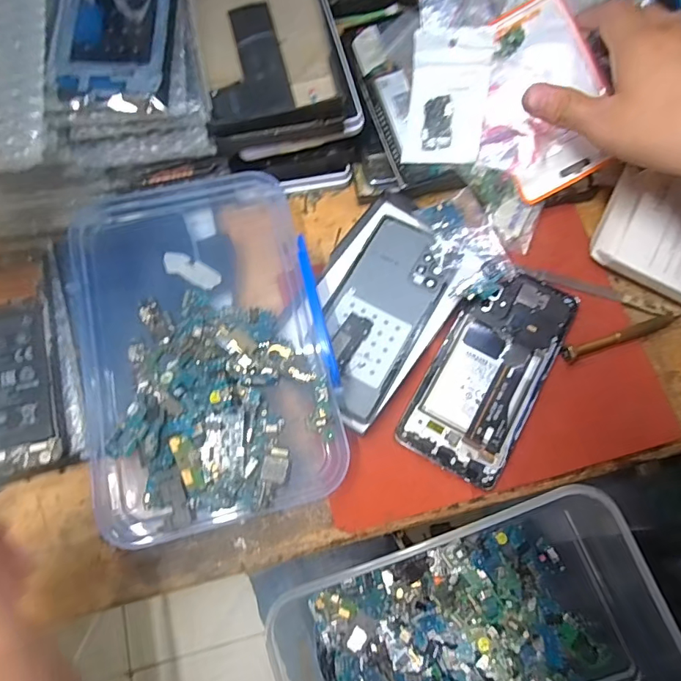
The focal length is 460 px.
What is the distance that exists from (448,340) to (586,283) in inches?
4.84

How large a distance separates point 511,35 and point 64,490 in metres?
0.470

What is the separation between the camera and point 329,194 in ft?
1.321

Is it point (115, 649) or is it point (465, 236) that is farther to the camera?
point (115, 649)

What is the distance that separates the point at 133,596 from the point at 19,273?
244mm

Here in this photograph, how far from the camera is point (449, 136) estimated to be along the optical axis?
361mm

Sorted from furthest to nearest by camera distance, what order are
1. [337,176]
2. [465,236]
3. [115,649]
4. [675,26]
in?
[115,649]
[337,176]
[465,236]
[675,26]

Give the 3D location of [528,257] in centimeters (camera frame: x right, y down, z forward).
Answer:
(15.2, -6.6, 37.0)

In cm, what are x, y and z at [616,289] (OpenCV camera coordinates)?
(21.9, -4.1, 36.1)

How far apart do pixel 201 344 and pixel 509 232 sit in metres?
0.253

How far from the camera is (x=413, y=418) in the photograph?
0.329 meters

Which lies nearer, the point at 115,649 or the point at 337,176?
the point at 337,176

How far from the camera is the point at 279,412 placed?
0.320 m

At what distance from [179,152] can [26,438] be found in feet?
0.723

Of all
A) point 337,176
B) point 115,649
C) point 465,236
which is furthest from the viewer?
point 115,649

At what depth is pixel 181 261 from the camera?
0.357 m

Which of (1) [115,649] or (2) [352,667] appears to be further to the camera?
(1) [115,649]

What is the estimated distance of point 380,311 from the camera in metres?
0.359

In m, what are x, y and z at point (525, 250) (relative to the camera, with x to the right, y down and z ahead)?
(0.150, -0.072, 0.370)

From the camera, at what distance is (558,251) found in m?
0.370

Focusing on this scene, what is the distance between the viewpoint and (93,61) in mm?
304

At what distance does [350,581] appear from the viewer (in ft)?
1.219

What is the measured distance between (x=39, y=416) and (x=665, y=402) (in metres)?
0.448
